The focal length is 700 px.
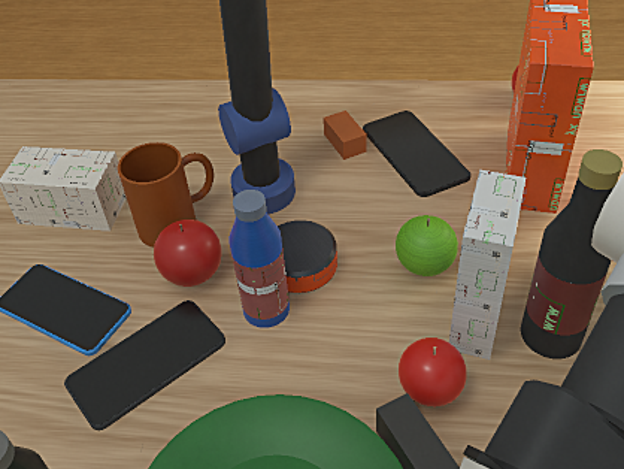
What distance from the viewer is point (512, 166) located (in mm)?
804

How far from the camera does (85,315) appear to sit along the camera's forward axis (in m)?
0.764

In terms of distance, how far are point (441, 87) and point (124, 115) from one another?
0.468 m

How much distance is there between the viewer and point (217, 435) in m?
0.656

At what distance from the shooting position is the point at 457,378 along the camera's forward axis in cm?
64.6

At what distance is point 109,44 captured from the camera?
102.84 inches

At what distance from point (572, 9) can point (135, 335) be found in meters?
0.591

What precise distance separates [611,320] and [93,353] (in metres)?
0.511

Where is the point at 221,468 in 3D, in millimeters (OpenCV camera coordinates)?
(-81, 208, 642)

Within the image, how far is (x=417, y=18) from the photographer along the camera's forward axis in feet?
8.565

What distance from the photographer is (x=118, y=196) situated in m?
0.876

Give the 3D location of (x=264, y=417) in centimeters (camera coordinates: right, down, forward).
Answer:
(-4.4, 16.9, 66.5)

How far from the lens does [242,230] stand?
2.164ft

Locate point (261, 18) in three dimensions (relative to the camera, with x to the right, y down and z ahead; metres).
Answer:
(-0.049, -0.212, 0.680)

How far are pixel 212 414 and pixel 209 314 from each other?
0.132 metres

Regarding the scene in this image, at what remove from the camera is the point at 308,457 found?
64.6cm
